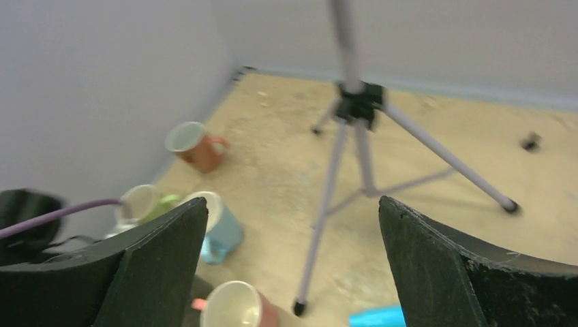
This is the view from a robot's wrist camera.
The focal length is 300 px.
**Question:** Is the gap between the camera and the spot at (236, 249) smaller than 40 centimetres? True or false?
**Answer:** False.

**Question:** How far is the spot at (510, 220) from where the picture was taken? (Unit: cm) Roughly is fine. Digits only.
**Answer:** 45

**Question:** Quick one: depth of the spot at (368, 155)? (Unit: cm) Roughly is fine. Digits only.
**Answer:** 41

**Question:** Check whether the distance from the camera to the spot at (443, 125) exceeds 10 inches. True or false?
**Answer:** True.

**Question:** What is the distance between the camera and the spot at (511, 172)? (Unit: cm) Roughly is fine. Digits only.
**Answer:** 49

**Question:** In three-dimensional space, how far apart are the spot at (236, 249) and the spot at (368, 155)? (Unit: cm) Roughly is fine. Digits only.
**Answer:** 30

